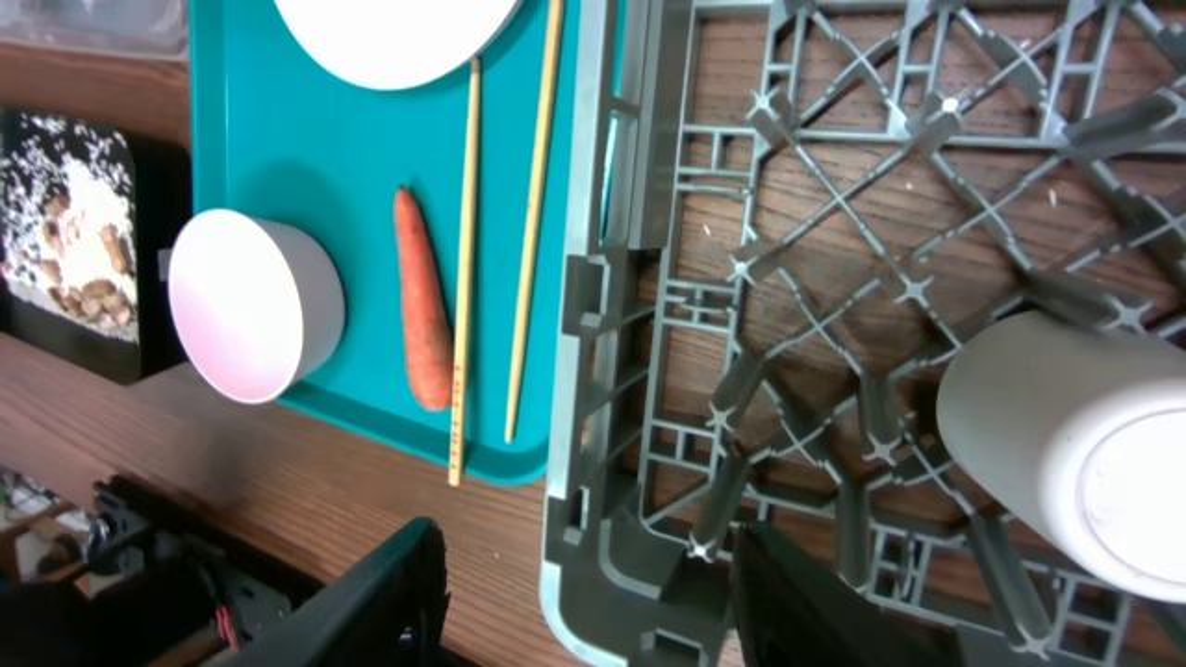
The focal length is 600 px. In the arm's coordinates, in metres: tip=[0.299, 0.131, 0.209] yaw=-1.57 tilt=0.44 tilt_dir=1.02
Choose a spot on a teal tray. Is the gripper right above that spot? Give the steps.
Teal tray: pixel (310, 145)
Where the gripper would land: (755, 323)
Gap right in the image: about -0.280 m
Gap up in the image: about 0.092 m
Image right, in the arm's axes = (cos(yaw), sin(yaw)) = (cos(-1.57), sin(-1.57)) = (0.001, -1.000)
Image up, in the arm's axes = (-sin(yaw), cos(yaw)) = (1.000, 0.001)
Move = gap right * image right + gap up * image up = -0.280 * (0.001, -1.000) + 0.092 * (1.000, 0.001) = (0.092, 0.280) m
New position = tip + move = (0.299, 0.131) + (0.092, 0.280) = (0.391, 0.411) m
Distance to move = sqrt(0.092^2 + 0.280^2) = 0.295 m
Lined up (within 0.02 m)? 0.295 >= 0.02, so no
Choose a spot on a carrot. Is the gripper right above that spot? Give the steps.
Carrot: pixel (427, 325)
Where the gripper would land: (755, 323)
Gap right in the image: about -0.179 m
Gap up in the image: about -0.012 m
Image right, in the arm's axes = (cos(yaw), sin(yaw)) = (cos(-1.57), sin(-1.57)) = (0.001, -1.000)
Image up, in the arm's axes = (-sin(yaw), cos(yaw)) = (1.000, 0.001)
Move = gap right * image right + gap up * image up = -0.179 * (0.001, -1.000) + (-0.012) * (1.000, 0.001) = (-0.012, 0.179) m
New position = tip + move = (0.299, 0.131) + (-0.012, 0.179) = (0.287, 0.310) m
Distance to move = sqrt((-0.012)^2 + 0.179^2) = 0.179 m
Lined up (within 0.02 m)? 0.179 >= 0.02, so no
